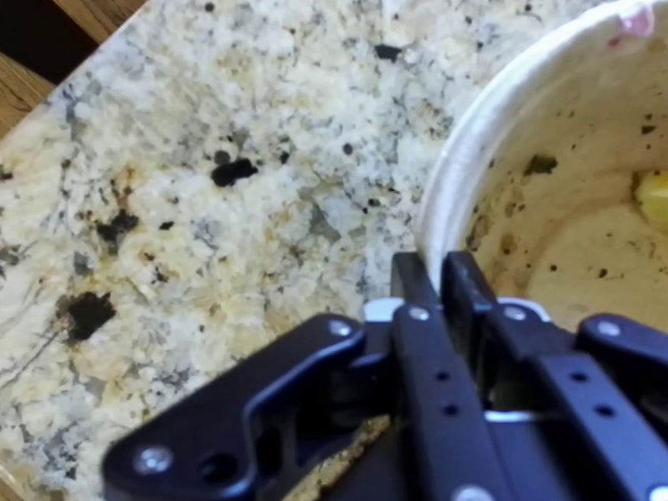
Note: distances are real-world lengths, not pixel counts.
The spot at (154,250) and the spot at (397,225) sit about 9.6cm from each other.
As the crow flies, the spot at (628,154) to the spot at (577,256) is 4.3cm.
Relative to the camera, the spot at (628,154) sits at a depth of 21.5cm.
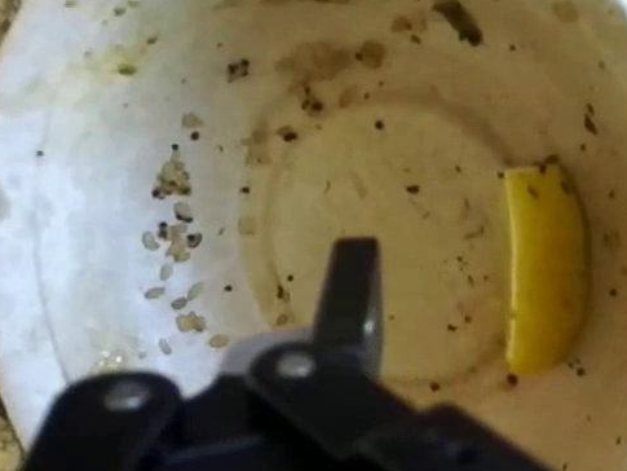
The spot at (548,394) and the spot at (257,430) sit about 15.2cm from each other.
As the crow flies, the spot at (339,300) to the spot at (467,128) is 13.0cm.
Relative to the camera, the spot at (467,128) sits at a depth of 25.4cm.
